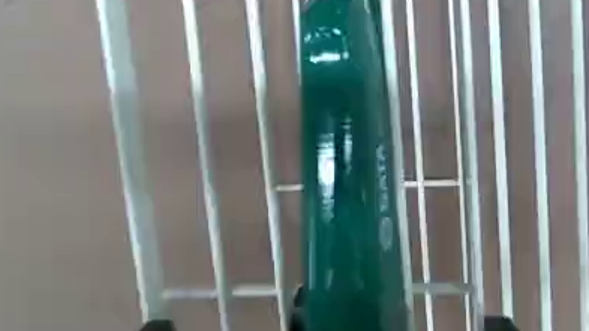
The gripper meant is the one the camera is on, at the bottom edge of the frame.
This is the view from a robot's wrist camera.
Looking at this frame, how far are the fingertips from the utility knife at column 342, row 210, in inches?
Around 1.4 inches, I'd say.
